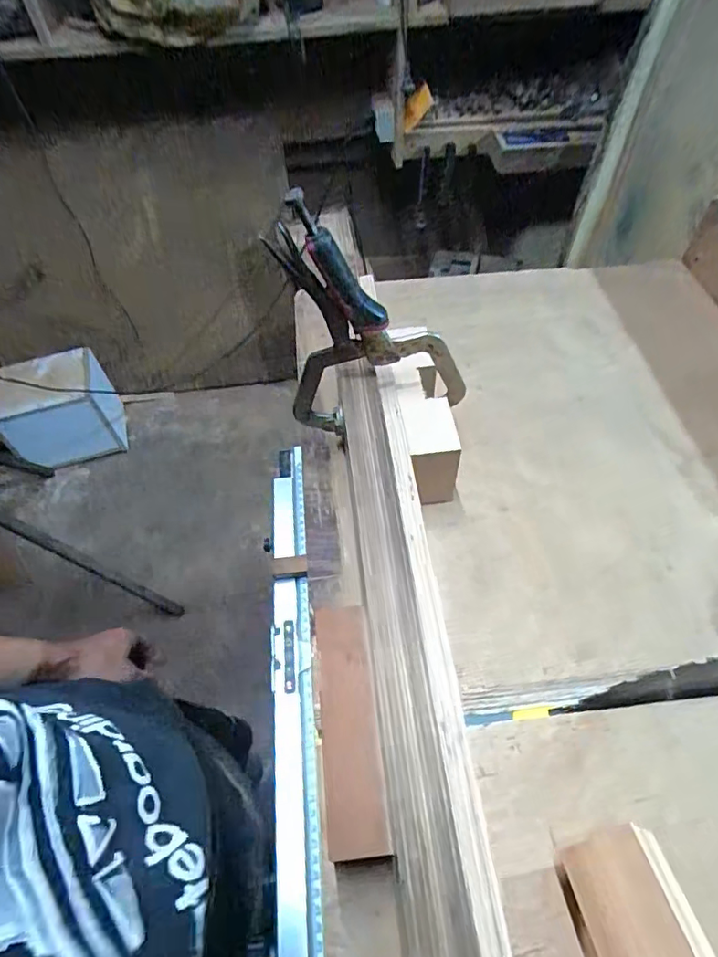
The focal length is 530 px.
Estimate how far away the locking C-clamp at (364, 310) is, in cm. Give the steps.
Edges: (283, 198), (464, 395)
True size ≈ 23.3 cm
Size in pixels = √((464 − 283)² + (395 − 198)²) = 268 px
Depth = focal length × true size / size in pixels = 530 × 23.3 / 268 = 46.1 cm
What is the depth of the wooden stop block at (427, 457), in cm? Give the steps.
Edges: (423, 398), (446, 503)
True size ≈ 10.5 cm
Size in pixels = √((446 − 423)² + (503 − 398)²) = 107 px
Depth = focal length × true size / size in pixels = 530 × 10.5 / 107 = 52.0 cm
